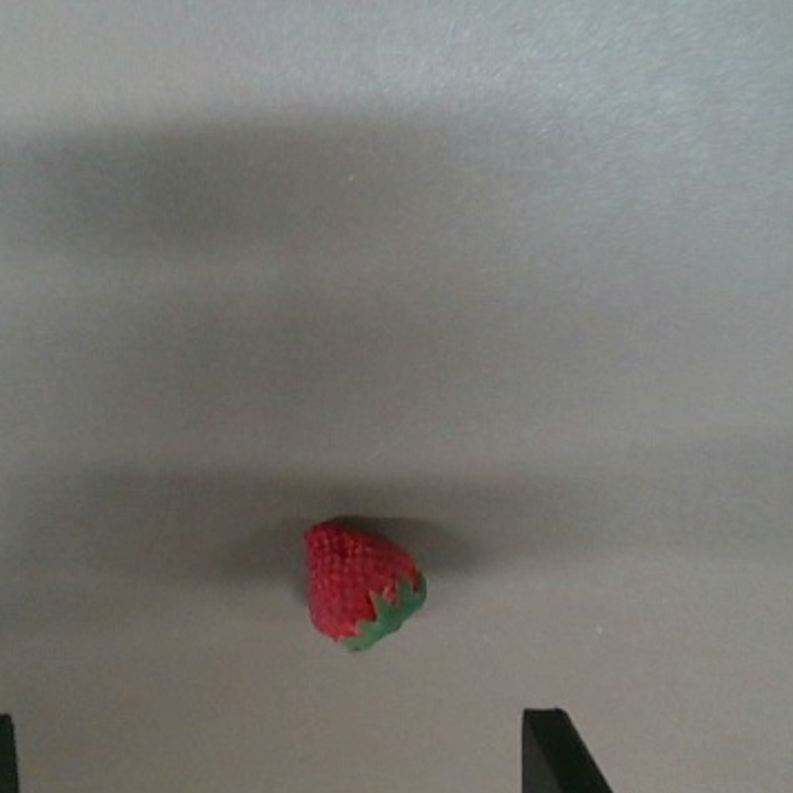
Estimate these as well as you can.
Input: What move in the gripper's own frame would carry the fingertips to the red strawberry, in inches? Digits only. Positive means right and up and forward.
Output: [0.9, 0.1, 3.3]
